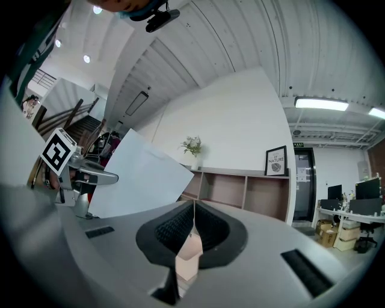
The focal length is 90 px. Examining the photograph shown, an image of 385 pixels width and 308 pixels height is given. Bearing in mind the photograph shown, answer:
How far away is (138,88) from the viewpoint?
1.373 metres

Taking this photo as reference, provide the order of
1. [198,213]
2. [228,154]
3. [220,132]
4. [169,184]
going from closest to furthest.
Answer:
1. [198,213]
2. [169,184]
3. [228,154]
4. [220,132]

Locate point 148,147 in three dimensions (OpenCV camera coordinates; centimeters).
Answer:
(-13.4, -1.9, 24.5)

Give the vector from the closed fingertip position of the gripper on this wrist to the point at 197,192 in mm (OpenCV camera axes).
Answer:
(28, 287, 660)

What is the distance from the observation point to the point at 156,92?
1497mm

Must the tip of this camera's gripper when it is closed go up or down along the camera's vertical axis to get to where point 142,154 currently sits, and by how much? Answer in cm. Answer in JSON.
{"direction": "up", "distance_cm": 5.1}

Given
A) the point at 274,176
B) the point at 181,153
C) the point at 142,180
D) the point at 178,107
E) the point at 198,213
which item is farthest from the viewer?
the point at 178,107

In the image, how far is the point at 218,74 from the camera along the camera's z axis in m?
1.087

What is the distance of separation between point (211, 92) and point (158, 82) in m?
0.992

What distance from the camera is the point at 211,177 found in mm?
741

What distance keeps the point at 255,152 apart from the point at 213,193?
0.458 meters

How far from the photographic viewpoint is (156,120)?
5.563 feet

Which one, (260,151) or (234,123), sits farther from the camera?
(234,123)

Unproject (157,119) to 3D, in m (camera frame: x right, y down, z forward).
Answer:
(-0.769, -0.709, 1.702)

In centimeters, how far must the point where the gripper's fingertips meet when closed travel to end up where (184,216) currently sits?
2.6

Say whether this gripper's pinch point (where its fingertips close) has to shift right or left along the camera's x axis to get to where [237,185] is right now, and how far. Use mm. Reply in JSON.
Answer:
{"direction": "right", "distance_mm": 315}

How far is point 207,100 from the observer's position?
42.65 inches

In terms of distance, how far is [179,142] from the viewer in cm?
110.4

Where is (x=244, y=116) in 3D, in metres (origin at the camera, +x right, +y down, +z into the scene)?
(0.451, -0.353, 0.739)

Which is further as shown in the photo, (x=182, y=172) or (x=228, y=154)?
(x=228, y=154)

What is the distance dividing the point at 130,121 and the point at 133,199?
2.986 metres

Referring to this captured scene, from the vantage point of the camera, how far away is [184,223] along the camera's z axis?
82mm

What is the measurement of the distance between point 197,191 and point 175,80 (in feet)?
5.555

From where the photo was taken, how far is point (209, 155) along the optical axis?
81.5 centimetres

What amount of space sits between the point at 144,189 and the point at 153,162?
3.15 inches

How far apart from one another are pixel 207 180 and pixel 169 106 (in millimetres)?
1539

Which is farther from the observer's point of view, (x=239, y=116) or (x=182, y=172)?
(x=239, y=116)
